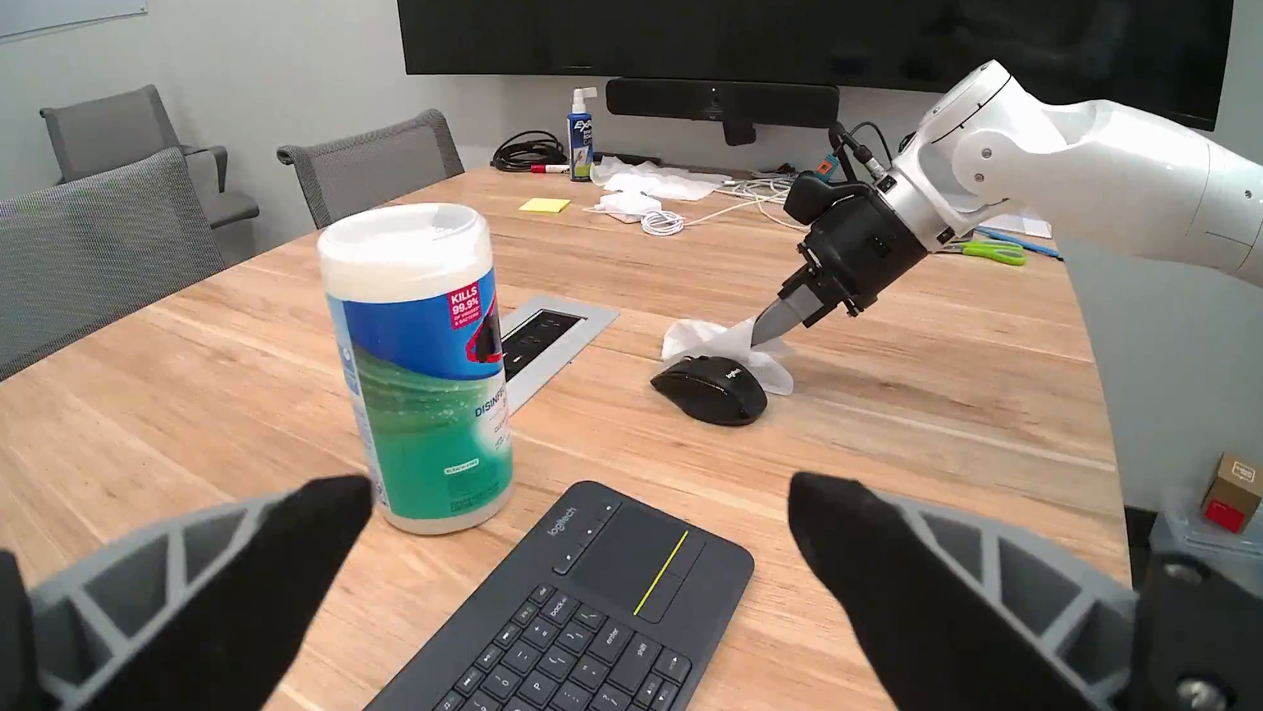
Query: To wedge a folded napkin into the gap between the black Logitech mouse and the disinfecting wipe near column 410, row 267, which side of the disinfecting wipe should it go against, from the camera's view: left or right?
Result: Right.
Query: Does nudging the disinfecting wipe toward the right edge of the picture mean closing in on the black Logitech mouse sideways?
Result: Yes.
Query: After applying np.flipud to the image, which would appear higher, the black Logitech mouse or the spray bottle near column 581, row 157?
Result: The black Logitech mouse.
